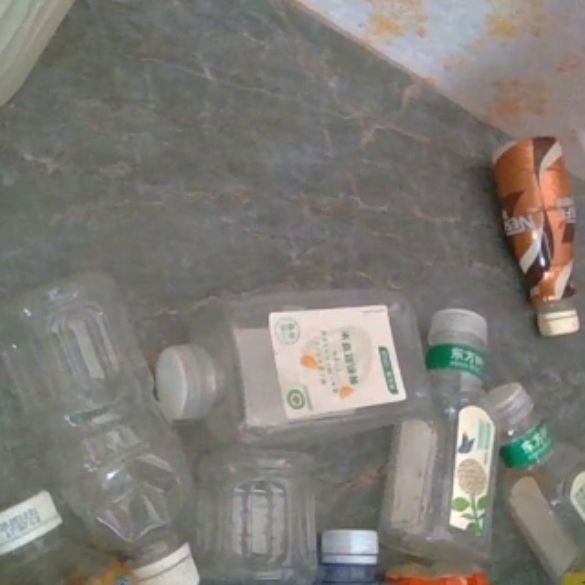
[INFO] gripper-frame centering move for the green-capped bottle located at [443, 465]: 0.065 metres right, 0.229 metres down
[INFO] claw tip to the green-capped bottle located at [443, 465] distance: 0.363 metres
